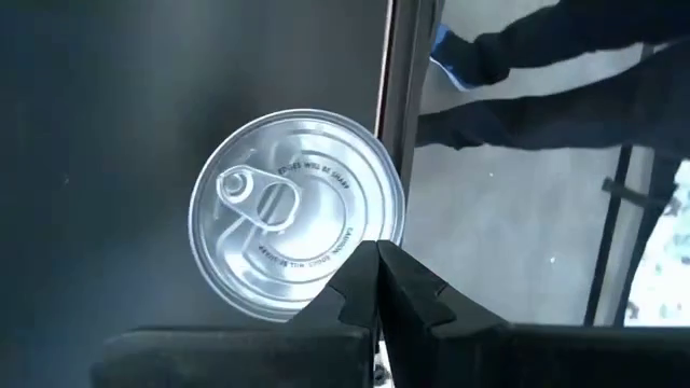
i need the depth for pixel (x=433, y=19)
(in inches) 7.0 in
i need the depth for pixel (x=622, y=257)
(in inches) 59.1 in
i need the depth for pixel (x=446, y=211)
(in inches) 46.8 in
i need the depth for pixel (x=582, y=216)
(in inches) 55.6 in
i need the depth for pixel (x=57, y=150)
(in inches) 5.3 in
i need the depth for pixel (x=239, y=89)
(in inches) 6.1 in
